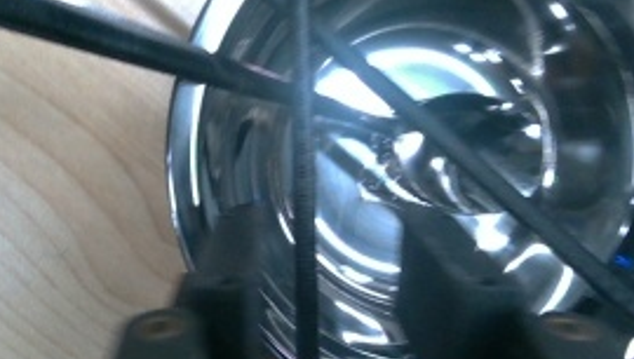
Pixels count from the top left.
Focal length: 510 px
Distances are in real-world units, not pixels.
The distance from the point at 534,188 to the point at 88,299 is 14 cm.
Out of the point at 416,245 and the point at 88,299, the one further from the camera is the point at 88,299.
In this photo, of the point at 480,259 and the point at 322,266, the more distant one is the point at 322,266.
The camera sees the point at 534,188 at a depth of 15 cm.
